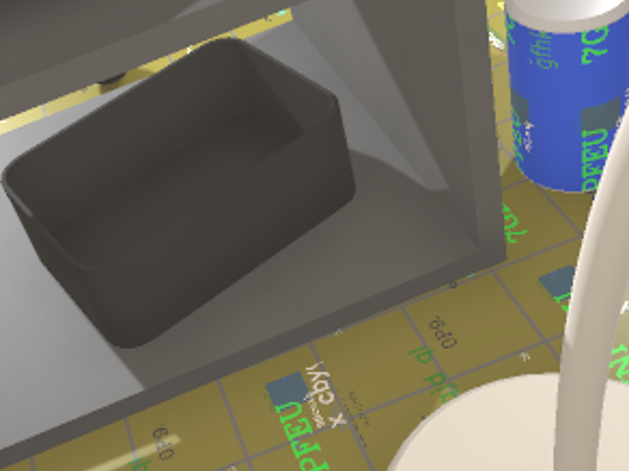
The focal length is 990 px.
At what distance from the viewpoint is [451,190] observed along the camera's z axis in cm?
56.6

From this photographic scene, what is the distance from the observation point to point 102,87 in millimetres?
767

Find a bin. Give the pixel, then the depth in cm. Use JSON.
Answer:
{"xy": [171, 170], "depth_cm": 65.2}

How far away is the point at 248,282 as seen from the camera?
0.57 meters

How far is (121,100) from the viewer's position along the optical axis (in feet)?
2.01

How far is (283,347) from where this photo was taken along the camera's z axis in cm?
55.4

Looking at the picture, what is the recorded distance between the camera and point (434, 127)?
548 millimetres
